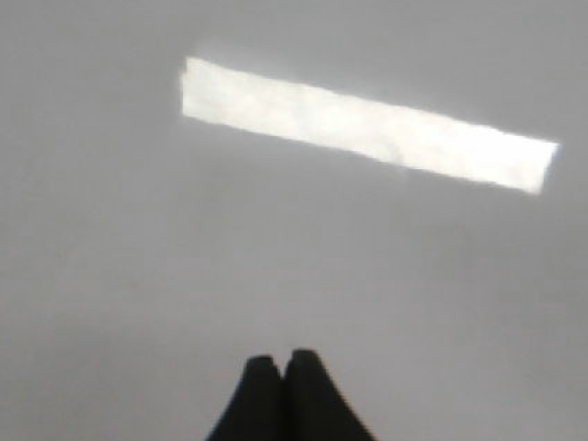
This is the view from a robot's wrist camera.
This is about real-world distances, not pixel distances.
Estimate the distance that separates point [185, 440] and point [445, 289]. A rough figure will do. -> Around 0.09 m.
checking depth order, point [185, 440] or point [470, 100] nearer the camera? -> Should be point [185, 440].
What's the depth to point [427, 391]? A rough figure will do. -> Somewhere near 0.19 m.
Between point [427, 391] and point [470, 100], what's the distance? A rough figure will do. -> 0.09 m
